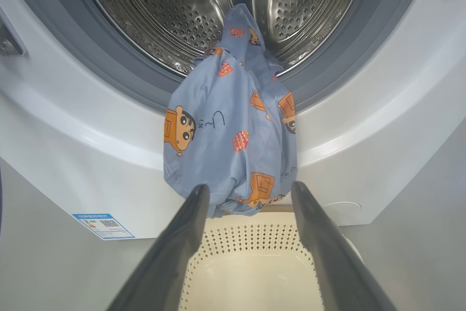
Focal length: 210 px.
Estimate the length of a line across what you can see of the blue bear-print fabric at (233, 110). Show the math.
Physical span: about 13.9 cm
Opposite edges: (166, 113), (295, 108)
Span in pixels = sqrt((295 - 166)^2 + (113 - 108)^2) = 129 px
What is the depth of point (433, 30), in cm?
18.6
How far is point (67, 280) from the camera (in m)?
0.39
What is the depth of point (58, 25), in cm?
17.1
